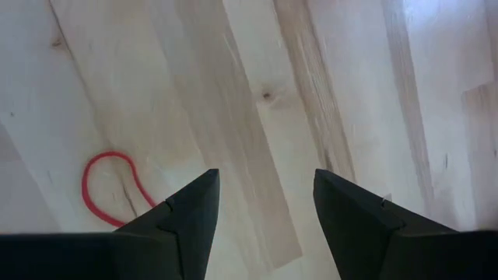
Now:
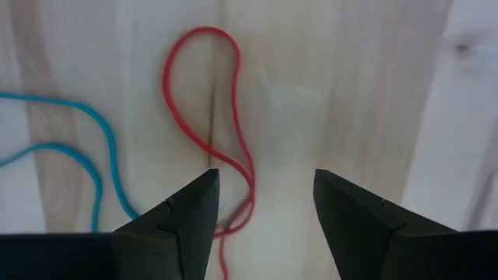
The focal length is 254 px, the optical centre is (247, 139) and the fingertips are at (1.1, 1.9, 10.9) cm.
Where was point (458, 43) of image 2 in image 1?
[264, 93]
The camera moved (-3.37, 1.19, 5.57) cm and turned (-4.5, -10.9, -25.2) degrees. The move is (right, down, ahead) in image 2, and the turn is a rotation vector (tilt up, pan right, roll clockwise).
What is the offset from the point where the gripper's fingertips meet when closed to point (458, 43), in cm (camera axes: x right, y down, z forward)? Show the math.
In image 1: (264, 93)
Lens distortion: small
Without the rotation = (264, 93) rotated by (4.5, 10.9, 25.2) degrees = (337, 94)
Disparity in x = 337 - 458 = -121 px
Pixels from centre = 337 - 247 = 90 px
Depth = (focal length × move right - pixels from centre × move ahead) / disparity = (254 × (-3.37) - 90 × 5.57) / (-121) = (-855.98 - 501.3) / (-121) = -1357.28 / (-121) = 11.2 cm
Right of the camera = (x - centre x) × depth / focal length = (458 - 247) × 11.2 / 254 = 9.3 cm
Down from the camera = (y - centre y) × depth / focal length = (43 - 139) × 11.2 / 254 = -4.2 cm
From the fingertips = (right, down, depth) - fingertips = (9.3, -4.2, 11.2) - (1.1, 1.9, 10.9) = (8.2, -6.1, 0.3) cm
Between the fingers? no
